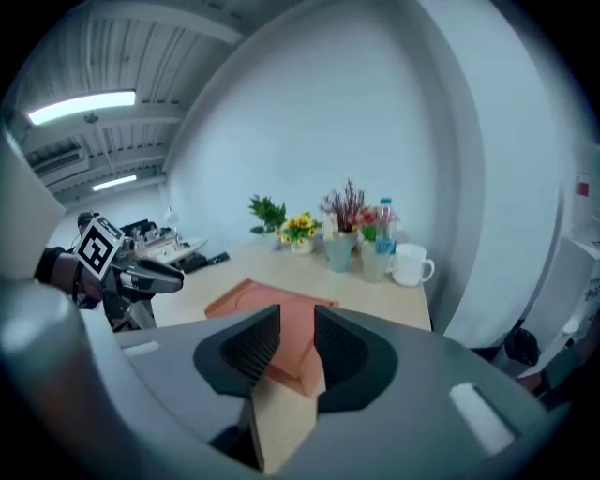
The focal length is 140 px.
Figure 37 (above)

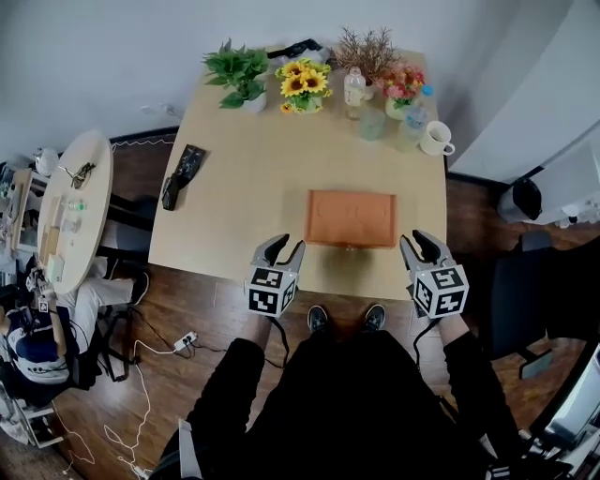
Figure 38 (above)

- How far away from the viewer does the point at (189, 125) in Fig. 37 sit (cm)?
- 158.5 centimeters.
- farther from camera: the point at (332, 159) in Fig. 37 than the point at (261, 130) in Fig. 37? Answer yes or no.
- No.
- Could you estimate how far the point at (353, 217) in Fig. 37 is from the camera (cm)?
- 48.4 centimeters.
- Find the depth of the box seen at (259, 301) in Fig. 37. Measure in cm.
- 28.0 centimeters.
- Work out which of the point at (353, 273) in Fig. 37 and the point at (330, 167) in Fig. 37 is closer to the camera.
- The point at (353, 273) in Fig. 37.
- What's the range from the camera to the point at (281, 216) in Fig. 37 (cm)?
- 72.2 centimeters.
